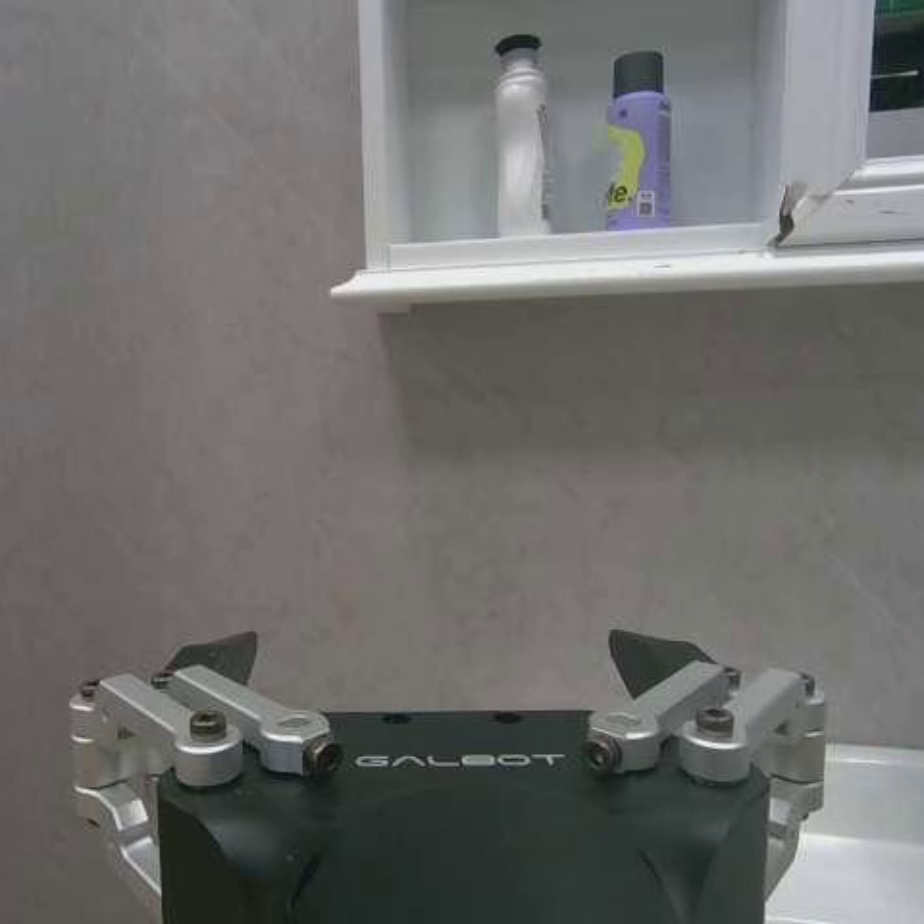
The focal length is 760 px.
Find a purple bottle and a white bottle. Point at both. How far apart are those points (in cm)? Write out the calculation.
Purple bottle: pixel (640, 141), depth ≈ 50.9 cm
White bottle: pixel (524, 141), depth ≈ 54.3 cm
Difference across the image ≈ 7.4 cm
Depth difference = 54.3 - 50.9 = 3.4 cm
Distance = √(difference across the image² + depth difference²) = √(7.4² + 3.4²) = 8.1 cm
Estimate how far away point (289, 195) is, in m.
0.654
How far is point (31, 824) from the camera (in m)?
0.818
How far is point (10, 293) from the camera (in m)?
0.731
